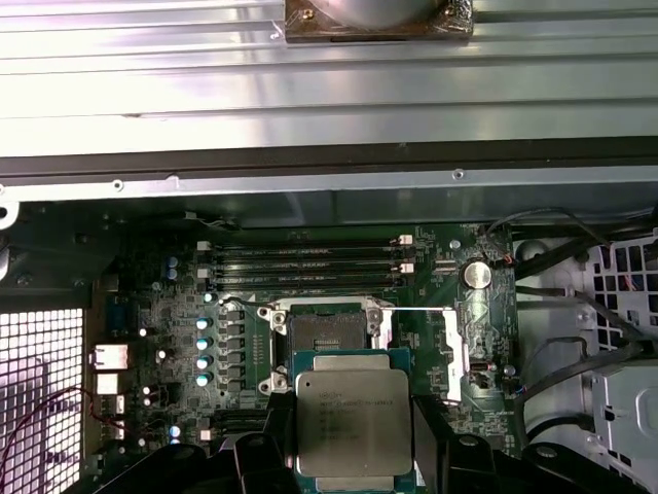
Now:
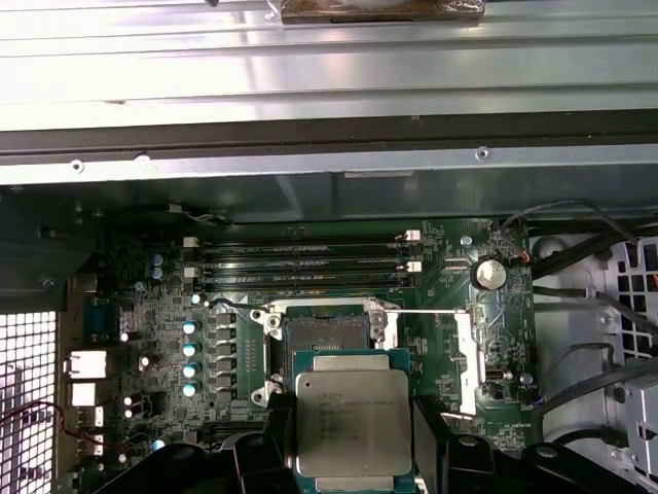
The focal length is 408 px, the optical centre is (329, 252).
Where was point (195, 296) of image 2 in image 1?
[207, 295]
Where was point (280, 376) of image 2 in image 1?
[284, 368]
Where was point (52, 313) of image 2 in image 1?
[80, 310]
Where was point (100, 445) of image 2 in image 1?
[122, 429]
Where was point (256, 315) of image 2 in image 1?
[263, 312]
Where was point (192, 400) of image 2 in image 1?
[205, 390]
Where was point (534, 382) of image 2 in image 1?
[516, 373]
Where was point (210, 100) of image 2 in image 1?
[219, 114]
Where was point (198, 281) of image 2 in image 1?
[210, 281]
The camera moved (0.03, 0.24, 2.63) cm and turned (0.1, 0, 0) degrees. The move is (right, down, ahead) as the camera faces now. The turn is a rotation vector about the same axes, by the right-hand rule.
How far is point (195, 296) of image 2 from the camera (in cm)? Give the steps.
Same point in image 1: (207, 295)
Lens distortion: small
Corrected for the turn = (207, 295) rotated by (-0.1, 0, 0) degrees = (207, 296)
Parallax in x = 207 - 195 = 12 px
Pixels from centre = 207 - 329 = -122 px
Depth = (focal length * move right - pixels from centre * move ahead) / parallax = (408 * 0.03 - (-122) * 2.63) / 12 = (12.24 - (-320.86)) / 12 = 333.1 / 12 = 27.8 cm
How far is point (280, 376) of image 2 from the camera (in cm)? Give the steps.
Same point in image 1: (284, 368)
Lens distortion: small
Corrected for the turn = (284, 368) rotated by (-0.1, 0, 0) degrees = (284, 369)
Parallax in y = 369 - 376 = -7 px, too small to triangulate
Estimated depth ≈ 27.4 cm
